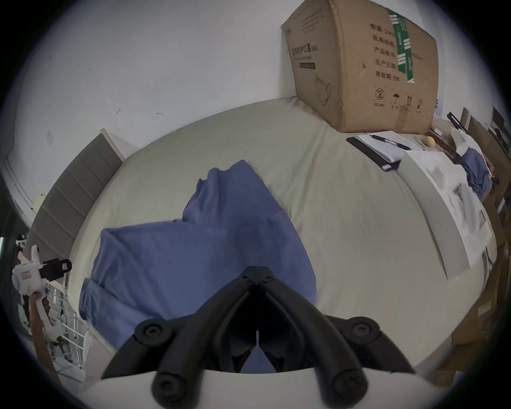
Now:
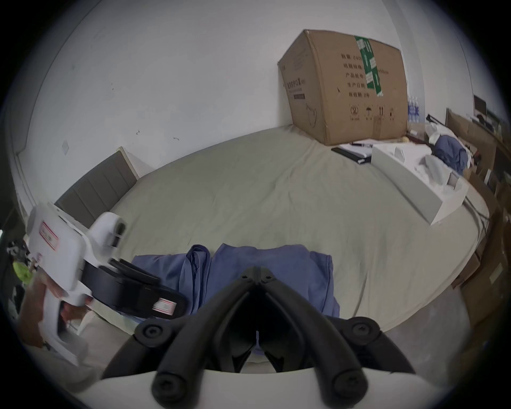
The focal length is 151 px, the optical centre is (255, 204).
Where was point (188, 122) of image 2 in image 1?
[172, 94]
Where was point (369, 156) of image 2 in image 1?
[396, 162]
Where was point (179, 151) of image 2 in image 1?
[164, 128]
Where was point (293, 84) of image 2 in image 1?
[300, 50]
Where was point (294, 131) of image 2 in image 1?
[298, 105]
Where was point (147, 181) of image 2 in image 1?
[132, 164]
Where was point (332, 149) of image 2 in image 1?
[348, 140]
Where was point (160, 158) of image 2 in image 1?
[145, 136]
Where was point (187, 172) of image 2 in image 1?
[168, 158]
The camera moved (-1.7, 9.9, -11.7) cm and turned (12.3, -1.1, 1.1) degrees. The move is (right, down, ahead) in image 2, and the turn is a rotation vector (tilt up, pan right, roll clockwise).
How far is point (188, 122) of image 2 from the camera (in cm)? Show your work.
Same point in image 1: (172, 94)
Lens distortion: too large to triangulate
Depth ≈ 99.9 cm
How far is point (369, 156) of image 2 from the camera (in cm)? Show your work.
Same point in image 1: (396, 162)
Lens distortion: too large to triangulate
Depth ≈ 38.5 cm
